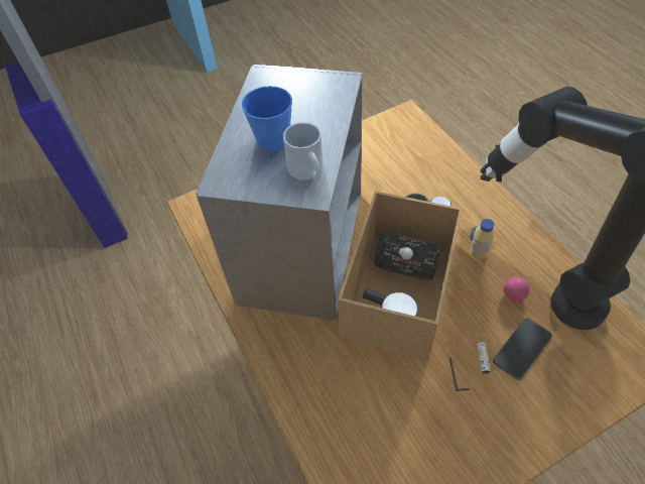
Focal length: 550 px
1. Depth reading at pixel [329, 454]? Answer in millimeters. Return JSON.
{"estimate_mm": 1074}
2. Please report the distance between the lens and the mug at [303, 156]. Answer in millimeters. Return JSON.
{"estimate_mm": 938}
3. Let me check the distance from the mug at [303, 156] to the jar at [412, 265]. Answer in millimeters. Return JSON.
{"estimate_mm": 438}
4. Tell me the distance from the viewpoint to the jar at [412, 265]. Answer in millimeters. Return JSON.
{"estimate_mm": 1246}
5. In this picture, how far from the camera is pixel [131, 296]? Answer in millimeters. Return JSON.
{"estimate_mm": 2140}
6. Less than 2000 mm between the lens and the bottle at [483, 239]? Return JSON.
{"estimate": true}
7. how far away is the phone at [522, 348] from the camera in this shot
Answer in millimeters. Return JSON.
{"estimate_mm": 1177}
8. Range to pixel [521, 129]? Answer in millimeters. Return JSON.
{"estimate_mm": 1159}
